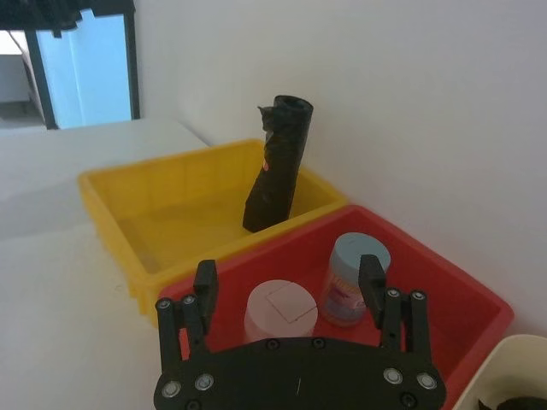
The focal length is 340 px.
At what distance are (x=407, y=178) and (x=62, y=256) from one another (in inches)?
14.22

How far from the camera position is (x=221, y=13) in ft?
1.57

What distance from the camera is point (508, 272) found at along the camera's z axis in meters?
0.28

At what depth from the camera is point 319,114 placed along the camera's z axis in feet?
1.29

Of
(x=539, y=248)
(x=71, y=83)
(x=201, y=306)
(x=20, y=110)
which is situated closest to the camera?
(x=201, y=306)

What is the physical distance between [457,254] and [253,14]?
368 millimetres

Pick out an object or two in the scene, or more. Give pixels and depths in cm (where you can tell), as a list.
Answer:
- blue-lidded jar (355,277)
- pink-lidded jar (281,312): 22.3 cm

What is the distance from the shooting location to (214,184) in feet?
1.49

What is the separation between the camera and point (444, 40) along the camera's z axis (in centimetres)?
26.9

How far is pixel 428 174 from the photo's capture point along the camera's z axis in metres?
0.31

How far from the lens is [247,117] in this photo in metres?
0.51

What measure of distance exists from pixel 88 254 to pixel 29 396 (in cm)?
14.0

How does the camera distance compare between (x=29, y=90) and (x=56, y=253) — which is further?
(x=29, y=90)

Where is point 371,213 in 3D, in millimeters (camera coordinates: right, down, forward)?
(109, 9, 368)

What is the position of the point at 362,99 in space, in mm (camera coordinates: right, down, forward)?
(93, -108, 342)

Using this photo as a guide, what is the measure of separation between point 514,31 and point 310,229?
217 mm

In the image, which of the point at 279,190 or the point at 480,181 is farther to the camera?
the point at 279,190

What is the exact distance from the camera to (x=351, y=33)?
1.072ft
